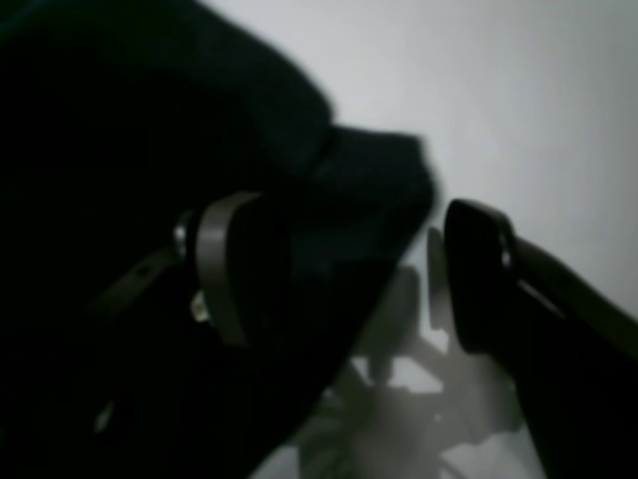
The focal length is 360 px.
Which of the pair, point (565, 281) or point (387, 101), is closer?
point (565, 281)

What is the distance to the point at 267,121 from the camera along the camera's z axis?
0.453ft

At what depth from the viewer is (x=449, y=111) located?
144mm

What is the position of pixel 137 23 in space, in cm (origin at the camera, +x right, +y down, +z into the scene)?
(-6.1, -7.3, 12.9)

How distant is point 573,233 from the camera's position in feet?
0.520

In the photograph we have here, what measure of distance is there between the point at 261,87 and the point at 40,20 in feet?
0.235

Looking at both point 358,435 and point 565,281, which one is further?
point 358,435

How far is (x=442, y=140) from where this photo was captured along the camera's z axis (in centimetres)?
14.5

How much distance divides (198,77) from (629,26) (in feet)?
0.612

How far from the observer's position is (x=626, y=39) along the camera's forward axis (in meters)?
0.151

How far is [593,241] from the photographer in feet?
0.526

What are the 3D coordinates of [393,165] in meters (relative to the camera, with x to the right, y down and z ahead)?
(0.030, -0.029, 0.144)

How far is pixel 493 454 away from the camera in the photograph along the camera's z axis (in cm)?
16.7

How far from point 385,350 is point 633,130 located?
0.504 feet

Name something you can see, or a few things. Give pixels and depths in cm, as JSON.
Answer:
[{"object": "T-shirt", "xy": [125, 134], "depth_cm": 13.6}]

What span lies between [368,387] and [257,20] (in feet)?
0.490

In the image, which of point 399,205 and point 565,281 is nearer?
point 565,281

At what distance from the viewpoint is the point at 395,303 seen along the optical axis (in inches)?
5.95
